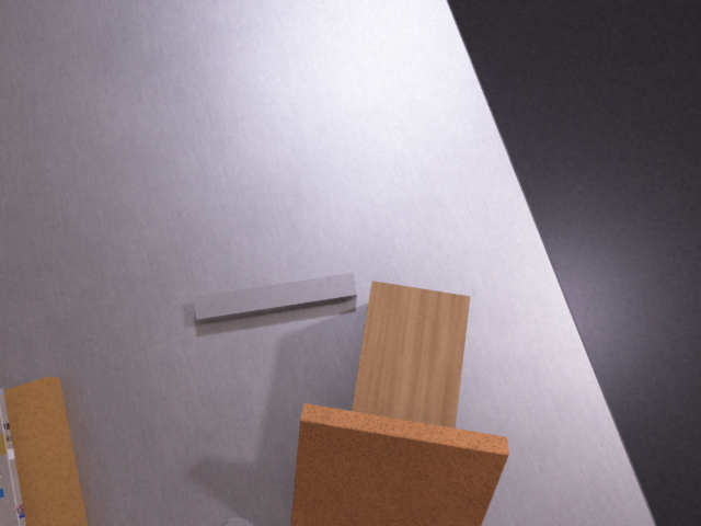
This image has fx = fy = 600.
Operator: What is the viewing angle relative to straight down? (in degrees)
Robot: 14
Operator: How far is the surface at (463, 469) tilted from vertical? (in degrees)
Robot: 43
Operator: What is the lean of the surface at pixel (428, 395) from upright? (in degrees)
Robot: 90
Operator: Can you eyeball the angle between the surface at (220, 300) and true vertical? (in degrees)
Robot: 90
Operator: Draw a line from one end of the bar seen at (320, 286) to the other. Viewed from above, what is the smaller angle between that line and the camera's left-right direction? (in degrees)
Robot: 9
